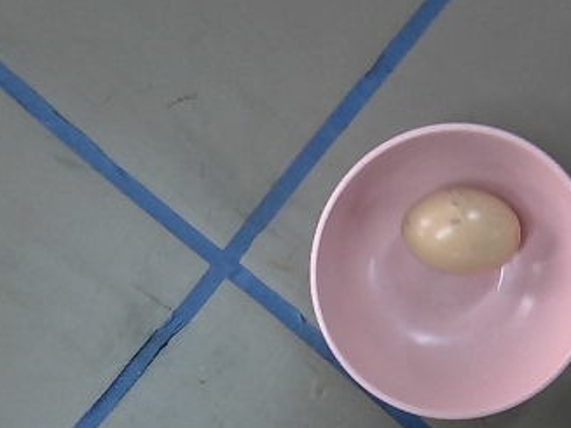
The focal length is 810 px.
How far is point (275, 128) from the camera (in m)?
0.407
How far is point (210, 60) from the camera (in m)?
0.404
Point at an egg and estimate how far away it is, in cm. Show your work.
Location: (461, 229)
Endpoints: (402, 230), (519, 230)
Apparent span = 519 - 402 = 117 px
Physical span ≈ 5.4 cm
Distance = focal length × physical span / apparent span = 810 × 5.4 / 117 = 37.4 cm
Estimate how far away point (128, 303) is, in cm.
41.5
